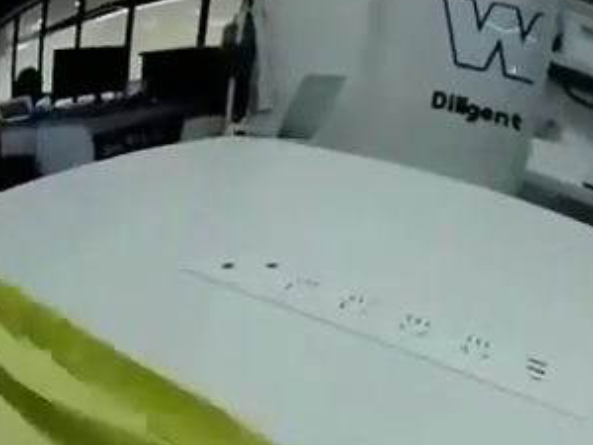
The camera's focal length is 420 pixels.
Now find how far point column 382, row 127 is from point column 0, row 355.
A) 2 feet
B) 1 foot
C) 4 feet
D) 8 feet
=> D)
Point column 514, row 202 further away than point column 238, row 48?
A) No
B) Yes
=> A)
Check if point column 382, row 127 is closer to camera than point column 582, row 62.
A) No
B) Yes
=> A)
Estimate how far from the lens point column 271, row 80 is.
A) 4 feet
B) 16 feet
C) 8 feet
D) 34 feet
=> C)
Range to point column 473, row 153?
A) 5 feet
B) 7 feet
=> B)
